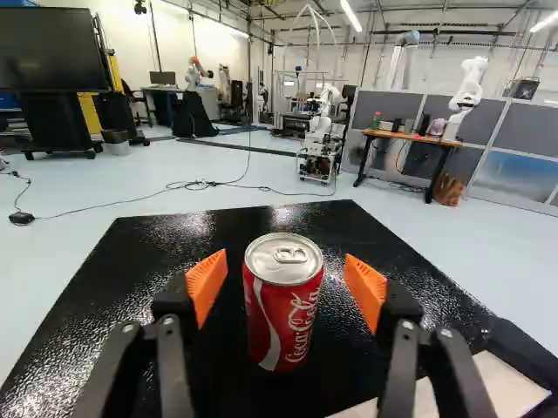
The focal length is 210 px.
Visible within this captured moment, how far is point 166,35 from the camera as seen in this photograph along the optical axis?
548.6 cm

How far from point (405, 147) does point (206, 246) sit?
3.27 meters

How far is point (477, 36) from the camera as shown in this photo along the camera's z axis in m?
5.52

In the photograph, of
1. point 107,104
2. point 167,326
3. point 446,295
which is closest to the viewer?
point 167,326

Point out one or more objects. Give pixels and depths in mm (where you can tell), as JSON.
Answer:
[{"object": "pale sheet", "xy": [500, 383]}, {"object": "red drink can", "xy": [283, 304]}, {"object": "desk", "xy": [410, 138], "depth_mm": 2411}]

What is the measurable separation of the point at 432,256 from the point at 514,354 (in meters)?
1.75

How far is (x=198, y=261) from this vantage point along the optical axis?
0.991 feet

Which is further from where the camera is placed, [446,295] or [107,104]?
[107,104]

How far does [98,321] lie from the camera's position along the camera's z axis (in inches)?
8.58

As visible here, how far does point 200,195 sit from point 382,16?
25.135ft

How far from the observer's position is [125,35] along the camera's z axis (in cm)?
480.1

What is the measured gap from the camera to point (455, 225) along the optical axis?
6.897ft

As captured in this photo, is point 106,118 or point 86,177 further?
point 106,118

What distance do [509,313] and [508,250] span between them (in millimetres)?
894

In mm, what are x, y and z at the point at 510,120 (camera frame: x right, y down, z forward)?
(2563, -1145, 2299)

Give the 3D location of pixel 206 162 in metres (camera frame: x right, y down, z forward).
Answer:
(-1.312, -0.924, 3.354)

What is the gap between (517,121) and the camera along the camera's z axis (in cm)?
226.8

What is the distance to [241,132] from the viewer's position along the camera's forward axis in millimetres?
5990
